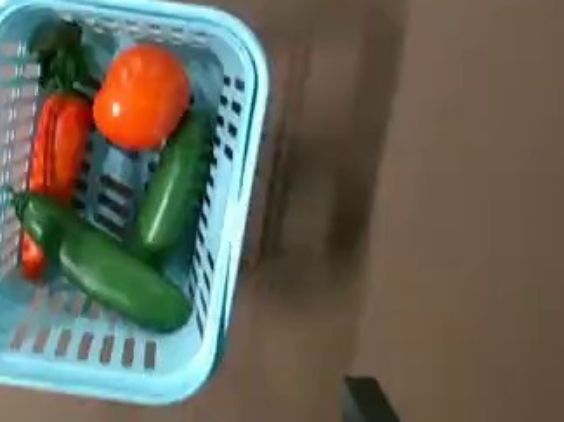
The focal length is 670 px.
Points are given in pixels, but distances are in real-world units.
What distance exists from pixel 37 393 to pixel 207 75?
33.7 centimetres

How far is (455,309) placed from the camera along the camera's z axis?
0.668 m

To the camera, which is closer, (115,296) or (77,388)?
(77,388)

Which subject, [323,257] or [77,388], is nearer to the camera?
[77,388]

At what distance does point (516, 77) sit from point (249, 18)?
245 mm

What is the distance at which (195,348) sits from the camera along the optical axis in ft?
1.649

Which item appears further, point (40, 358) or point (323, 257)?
point (323, 257)

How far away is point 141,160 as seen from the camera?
1.924ft

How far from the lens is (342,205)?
62.8 centimetres

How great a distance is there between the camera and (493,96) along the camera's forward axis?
0.626m

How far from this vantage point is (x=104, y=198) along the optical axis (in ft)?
1.935

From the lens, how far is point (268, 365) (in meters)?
0.652

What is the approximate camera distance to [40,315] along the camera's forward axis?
1.763ft

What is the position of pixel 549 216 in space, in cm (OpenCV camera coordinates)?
(24.2, 0.3, 66.1)

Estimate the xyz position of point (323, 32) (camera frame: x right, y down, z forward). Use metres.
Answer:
(0.036, -0.157, 0.588)

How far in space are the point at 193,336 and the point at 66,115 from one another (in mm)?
204

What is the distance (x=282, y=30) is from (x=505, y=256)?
0.970 ft

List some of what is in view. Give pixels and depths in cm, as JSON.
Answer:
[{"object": "shopping basket", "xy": [104, 193], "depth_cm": 58.9}, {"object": "tomato", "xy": [143, 96], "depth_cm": 50.4}]
